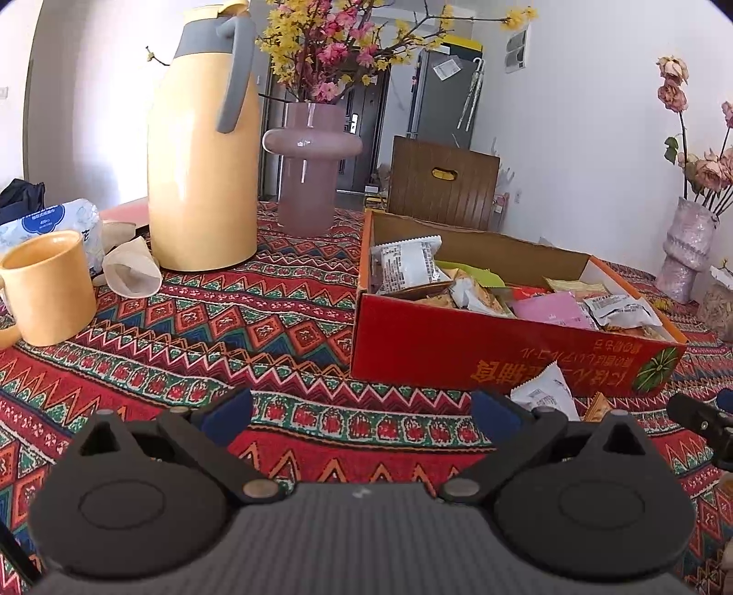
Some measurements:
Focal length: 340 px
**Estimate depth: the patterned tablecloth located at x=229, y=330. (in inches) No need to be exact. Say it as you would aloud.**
Ten inches

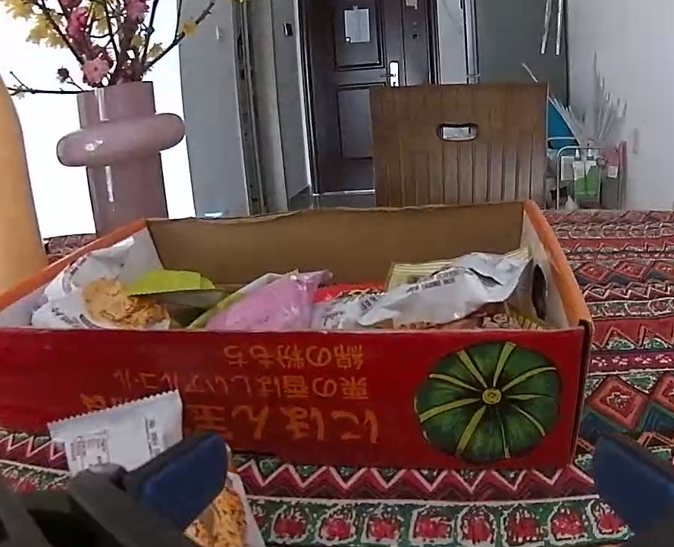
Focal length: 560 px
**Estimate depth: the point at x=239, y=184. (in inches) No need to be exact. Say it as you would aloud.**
One hundred thirty-eight inches

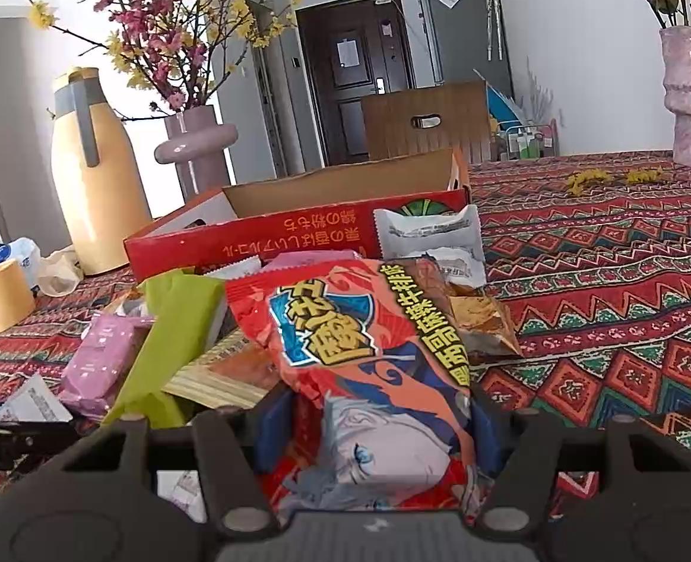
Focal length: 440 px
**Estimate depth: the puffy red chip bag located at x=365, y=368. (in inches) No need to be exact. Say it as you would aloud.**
Five inches

